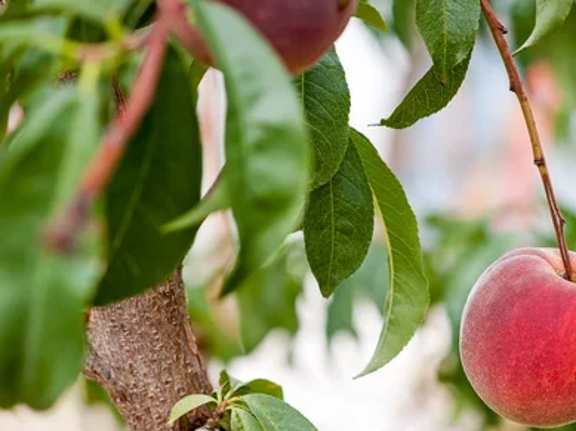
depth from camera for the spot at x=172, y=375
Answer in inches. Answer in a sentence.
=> Relative to the camera, the spot at x=172, y=375 sits at a depth of 28.9 in.
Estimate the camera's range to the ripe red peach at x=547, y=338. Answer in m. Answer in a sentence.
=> The distance from the camera to the ripe red peach at x=547, y=338 is 0.694 m.
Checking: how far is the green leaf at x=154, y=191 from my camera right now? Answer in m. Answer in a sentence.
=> The camera sees the green leaf at x=154, y=191 at a depth of 0.539 m.
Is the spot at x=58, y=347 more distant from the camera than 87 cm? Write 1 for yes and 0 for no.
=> 0
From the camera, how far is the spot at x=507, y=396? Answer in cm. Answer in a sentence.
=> The spot at x=507, y=396 has a depth from the camera of 70.2 cm.
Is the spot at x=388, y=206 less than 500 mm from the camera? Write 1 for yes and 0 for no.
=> 0
